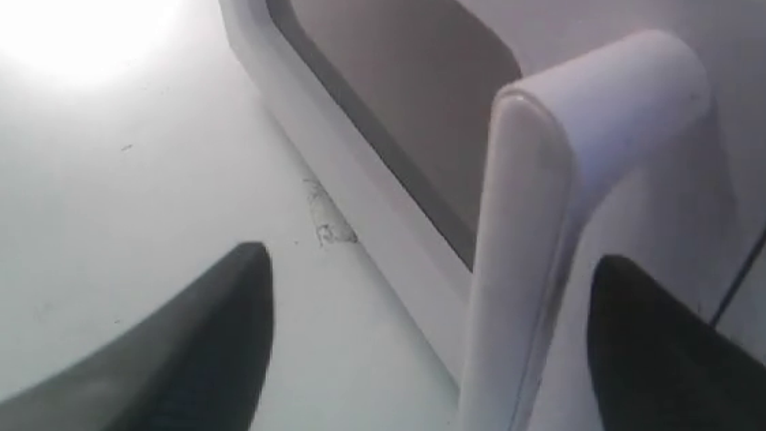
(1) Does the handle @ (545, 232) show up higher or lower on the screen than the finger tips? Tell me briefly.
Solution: In the image, the handle @ (545, 232) appears higher than the finger tips.
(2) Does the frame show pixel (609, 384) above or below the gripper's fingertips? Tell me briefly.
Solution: In the frame, pixel (609, 384) is below the gripper's fingertips.
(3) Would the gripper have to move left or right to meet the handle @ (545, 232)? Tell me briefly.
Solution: Right, I think.
